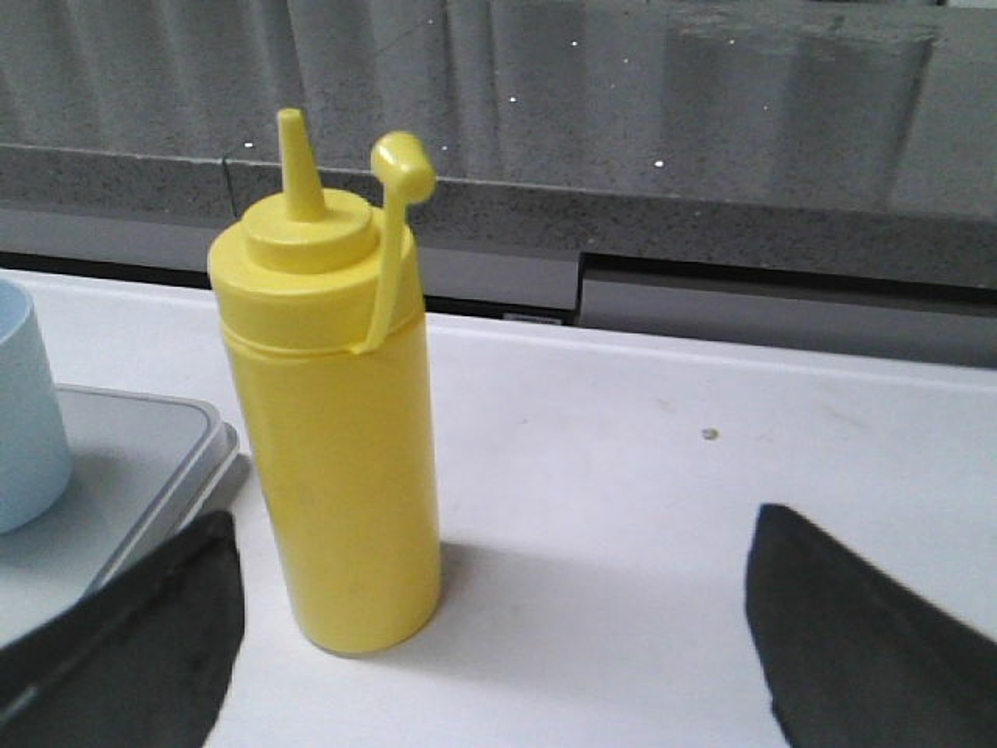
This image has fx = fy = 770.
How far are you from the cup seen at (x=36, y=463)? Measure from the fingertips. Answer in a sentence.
The distance separating the cup seen at (x=36, y=463) from the fingertips is 10.1 in.

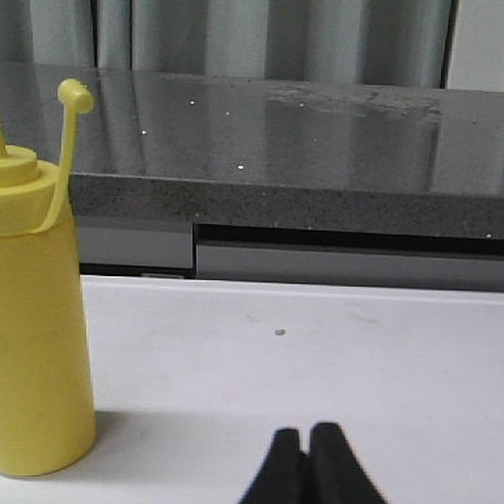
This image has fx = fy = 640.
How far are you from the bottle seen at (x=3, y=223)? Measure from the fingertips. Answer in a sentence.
The distance separating the bottle seen at (x=3, y=223) from the fingertips is 9.4 in.

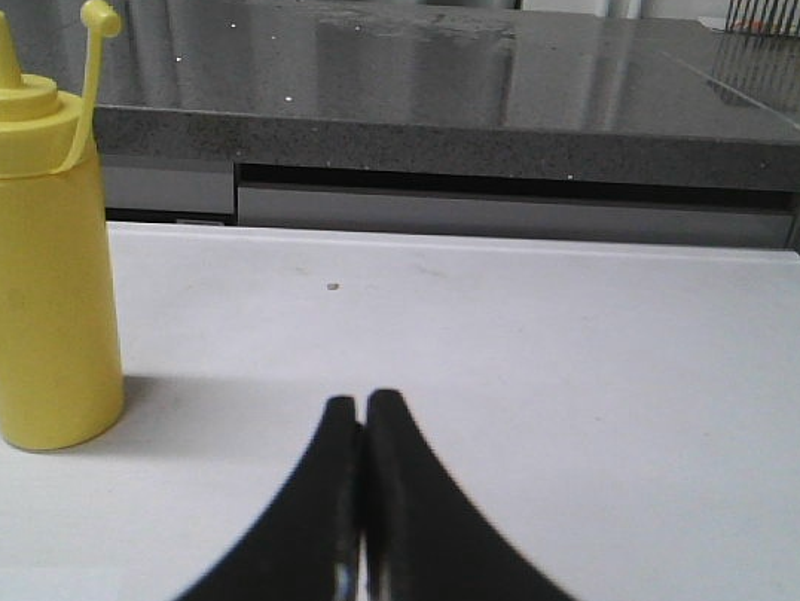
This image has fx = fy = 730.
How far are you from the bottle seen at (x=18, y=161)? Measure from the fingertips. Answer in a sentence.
The distance separating the bottle seen at (x=18, y=161) from the fingertips is 9.4 in.

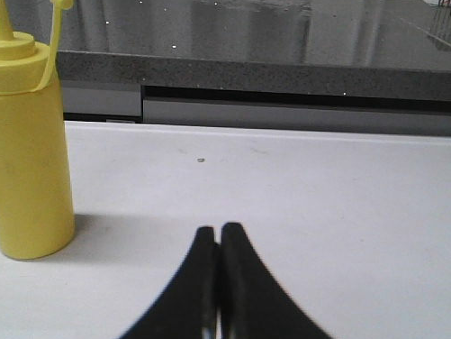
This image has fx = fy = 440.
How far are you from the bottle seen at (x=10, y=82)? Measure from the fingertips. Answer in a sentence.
The distance separating the bottle seen at (x=10, y=82) from the fingertips is 9.4 in.

